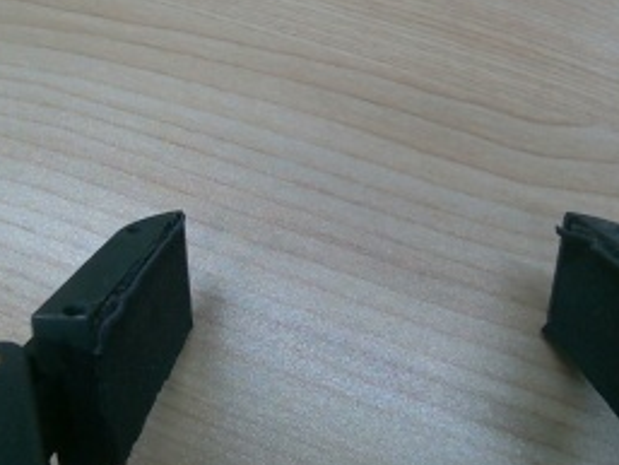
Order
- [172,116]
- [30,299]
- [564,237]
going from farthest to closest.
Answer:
[172,116]
[30,299]
[564,237]

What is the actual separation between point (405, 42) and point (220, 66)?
0.050 metres

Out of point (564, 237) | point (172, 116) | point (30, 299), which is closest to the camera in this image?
point (564, 237)

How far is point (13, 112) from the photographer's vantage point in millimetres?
131

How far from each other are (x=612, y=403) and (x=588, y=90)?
0.281ft

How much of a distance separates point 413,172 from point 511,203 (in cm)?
2.3

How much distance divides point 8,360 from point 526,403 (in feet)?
0.273

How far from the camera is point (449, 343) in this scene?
3.97 inches

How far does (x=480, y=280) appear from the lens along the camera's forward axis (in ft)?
0.350

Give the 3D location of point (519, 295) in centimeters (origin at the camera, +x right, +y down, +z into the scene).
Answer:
(4.2, 1.3, 10.5)

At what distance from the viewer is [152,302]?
0.075 metres

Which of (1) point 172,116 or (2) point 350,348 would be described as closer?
(2) point 350,348

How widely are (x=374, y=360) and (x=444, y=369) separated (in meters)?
0.013

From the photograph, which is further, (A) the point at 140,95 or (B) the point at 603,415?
(A) the point at 140,95

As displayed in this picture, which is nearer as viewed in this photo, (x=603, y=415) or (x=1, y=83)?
(x=603, y=415)

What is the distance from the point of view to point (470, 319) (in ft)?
0.338

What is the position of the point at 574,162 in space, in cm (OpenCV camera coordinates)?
(6.1, -1.6, 11.9)

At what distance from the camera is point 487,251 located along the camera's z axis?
0.109 meters

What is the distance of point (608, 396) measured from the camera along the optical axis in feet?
0.247

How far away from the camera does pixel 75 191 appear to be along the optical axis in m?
0.119

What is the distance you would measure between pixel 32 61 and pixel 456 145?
0.112 metres

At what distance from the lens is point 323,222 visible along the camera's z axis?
0.114m

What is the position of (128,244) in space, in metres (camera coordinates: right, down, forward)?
(-0.026, 0.002, 0.076)
